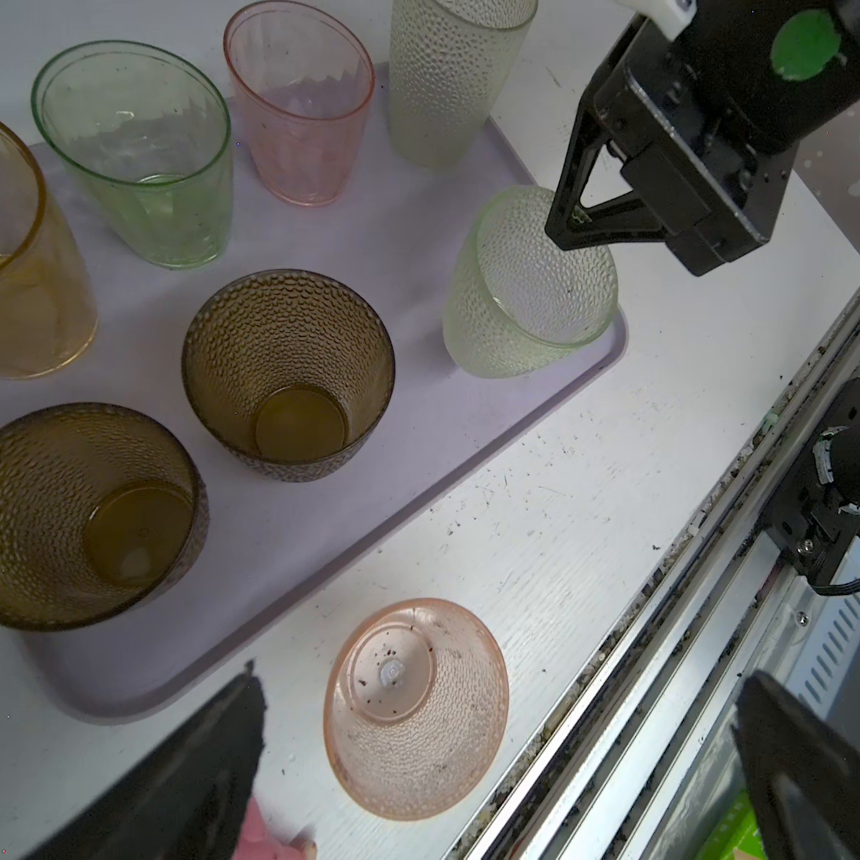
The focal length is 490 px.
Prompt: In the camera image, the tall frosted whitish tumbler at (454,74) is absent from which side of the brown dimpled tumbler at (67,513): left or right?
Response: Left

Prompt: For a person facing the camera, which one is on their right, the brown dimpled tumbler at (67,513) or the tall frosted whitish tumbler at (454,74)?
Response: The brown dimpled tumbler

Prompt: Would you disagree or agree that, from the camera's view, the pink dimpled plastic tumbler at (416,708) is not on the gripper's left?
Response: Disagree

